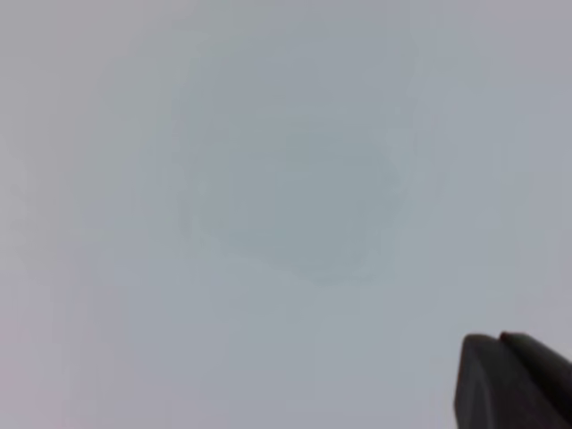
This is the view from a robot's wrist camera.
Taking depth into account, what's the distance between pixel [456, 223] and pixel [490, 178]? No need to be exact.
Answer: 4 cm
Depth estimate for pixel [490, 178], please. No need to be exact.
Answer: 40 cm
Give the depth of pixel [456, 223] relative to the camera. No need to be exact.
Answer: 41 cm
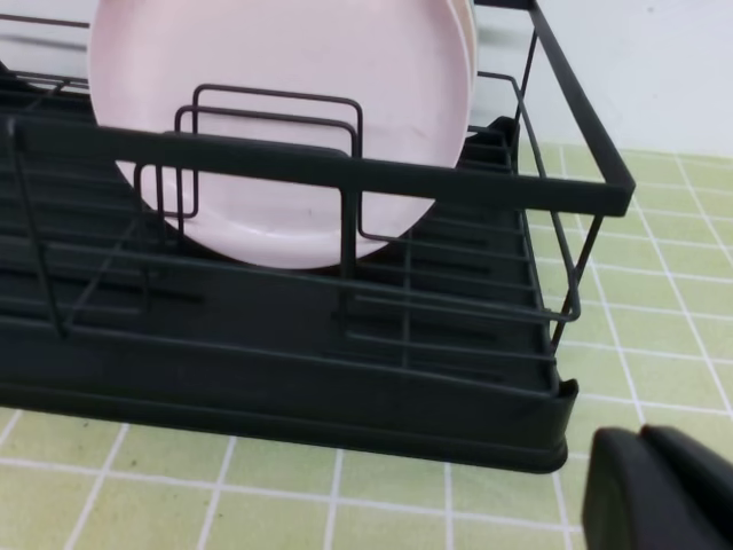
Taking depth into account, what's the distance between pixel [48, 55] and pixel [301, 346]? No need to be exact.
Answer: 36 cm
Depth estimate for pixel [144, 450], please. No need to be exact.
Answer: 30 cm
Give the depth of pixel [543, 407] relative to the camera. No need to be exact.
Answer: 31 cm
